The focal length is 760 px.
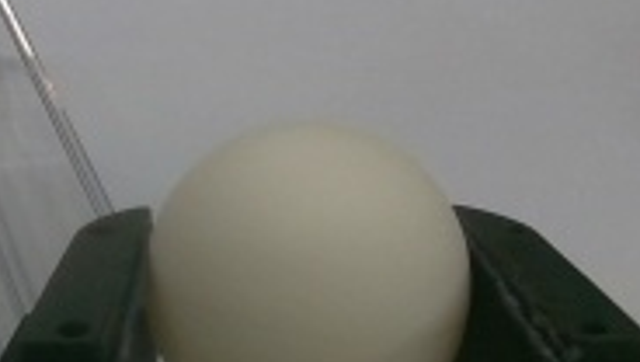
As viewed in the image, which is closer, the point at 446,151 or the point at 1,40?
the point at 1,40

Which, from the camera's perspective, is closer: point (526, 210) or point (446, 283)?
point (446, 283)

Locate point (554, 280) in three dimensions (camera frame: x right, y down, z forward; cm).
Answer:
(2.1, 0.9, 7.2)

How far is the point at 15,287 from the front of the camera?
21.8 cm

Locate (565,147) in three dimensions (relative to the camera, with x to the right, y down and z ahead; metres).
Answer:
(0.109, -0.014, 0.359)

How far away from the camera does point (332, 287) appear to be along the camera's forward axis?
6.9 centimetres

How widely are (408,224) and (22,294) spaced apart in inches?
6.93

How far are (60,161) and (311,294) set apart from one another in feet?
0.40

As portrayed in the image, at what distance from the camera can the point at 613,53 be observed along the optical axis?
0.43 metres

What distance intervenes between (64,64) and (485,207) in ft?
0.58

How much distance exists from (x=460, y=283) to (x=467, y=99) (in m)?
0.29

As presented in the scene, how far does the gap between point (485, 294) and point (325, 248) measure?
0.02m

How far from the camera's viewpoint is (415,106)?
1.136ft

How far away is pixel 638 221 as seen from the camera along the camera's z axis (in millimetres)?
338

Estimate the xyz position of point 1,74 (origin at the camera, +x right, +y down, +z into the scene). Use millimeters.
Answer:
(-91, -30, 208)

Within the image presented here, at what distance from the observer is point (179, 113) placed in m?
0.29

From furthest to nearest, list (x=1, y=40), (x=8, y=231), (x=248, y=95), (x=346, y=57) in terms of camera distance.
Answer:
(x=346, y=57) > (x=248, y=95) > (x=8, y=231) > (x=1, y=40)

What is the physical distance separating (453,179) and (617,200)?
0.08 metres

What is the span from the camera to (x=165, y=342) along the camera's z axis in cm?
8.8

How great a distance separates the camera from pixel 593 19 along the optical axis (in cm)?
45.6

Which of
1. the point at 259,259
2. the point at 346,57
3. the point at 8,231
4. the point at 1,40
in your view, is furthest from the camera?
the point at 346,57

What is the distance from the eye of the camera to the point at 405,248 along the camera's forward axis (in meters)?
0.07

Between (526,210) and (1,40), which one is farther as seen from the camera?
(526,210)
